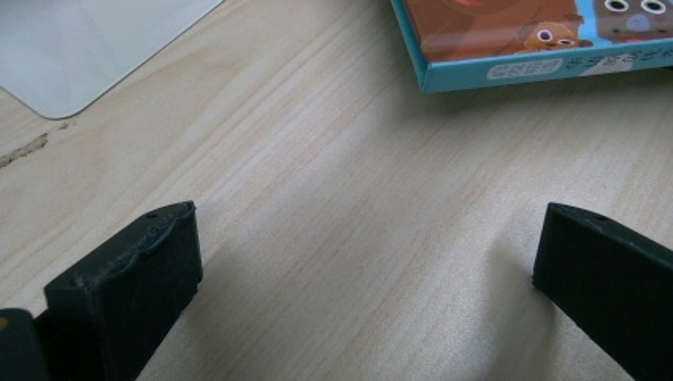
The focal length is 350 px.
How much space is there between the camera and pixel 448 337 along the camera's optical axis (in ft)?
0.294

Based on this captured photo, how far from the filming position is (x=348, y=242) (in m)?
0.101

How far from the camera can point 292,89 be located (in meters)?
0.127

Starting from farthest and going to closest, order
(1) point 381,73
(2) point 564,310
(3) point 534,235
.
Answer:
(1) point 381,73 > (3) point 534,235 > (2) point 564,310

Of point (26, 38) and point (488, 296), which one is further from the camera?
point (26, 38)

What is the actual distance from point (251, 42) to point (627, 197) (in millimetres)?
144

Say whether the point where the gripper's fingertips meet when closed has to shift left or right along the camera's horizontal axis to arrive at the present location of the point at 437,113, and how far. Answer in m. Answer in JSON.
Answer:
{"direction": "right", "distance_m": 0.026}

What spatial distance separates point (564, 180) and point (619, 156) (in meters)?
0.023

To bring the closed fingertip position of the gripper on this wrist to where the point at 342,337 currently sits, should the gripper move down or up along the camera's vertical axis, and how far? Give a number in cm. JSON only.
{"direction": "down", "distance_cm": 3.1}

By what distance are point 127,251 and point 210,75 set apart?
0.089 metres

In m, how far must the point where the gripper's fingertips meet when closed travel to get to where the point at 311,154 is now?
0.026

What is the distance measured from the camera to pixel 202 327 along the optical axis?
90mm

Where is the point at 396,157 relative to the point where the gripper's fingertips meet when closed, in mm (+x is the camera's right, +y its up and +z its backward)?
(10, 18, -1)

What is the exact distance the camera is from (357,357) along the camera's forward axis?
0.287 ft

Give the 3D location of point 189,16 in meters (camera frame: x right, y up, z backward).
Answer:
(-0.062, 0.074, -0.145)

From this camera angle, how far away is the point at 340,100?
125mm

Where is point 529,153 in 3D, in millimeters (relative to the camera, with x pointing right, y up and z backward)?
(65, 13, -115)

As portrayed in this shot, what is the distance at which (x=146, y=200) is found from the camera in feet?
0.350

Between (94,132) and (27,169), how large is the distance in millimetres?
23

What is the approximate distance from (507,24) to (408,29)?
0.086 ft

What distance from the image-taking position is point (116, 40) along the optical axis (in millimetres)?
138

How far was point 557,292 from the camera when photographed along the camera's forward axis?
79 millimetres

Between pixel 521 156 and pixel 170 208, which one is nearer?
pixel 170 208

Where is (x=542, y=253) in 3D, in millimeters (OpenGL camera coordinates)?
(49, -15, -82)

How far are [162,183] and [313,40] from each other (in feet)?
0.263

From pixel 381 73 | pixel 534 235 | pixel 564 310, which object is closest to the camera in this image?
pixel 564 310

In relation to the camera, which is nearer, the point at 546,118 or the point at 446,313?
the point at 446,313
